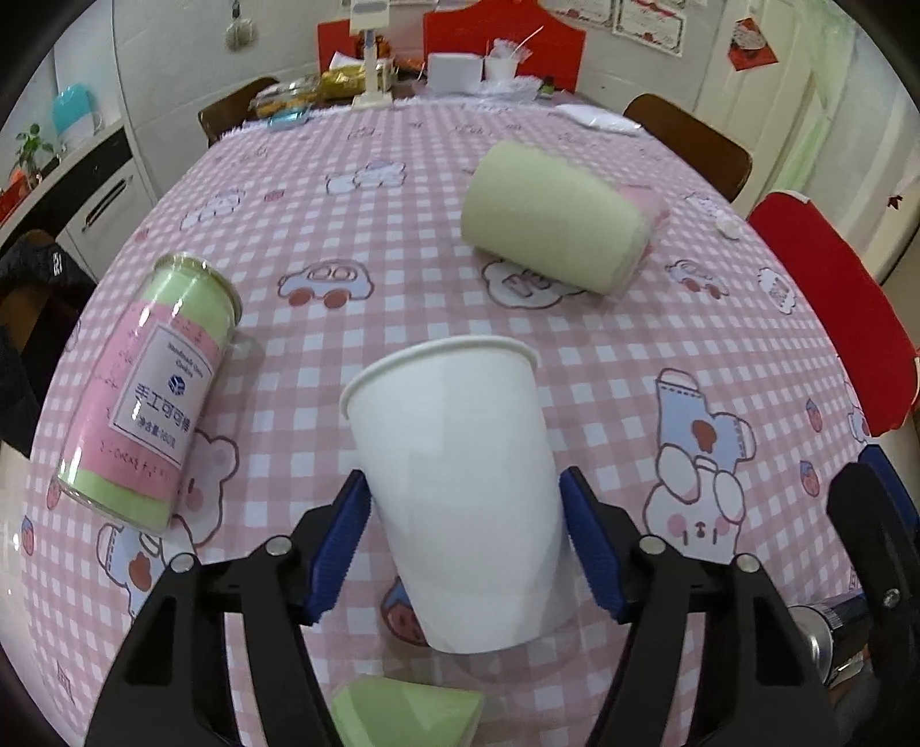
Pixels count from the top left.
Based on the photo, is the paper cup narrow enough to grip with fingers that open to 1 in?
no

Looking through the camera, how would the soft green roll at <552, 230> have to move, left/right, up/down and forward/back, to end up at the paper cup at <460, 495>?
left: 2.0 in, down: 4.5 in, back: 3.4 in

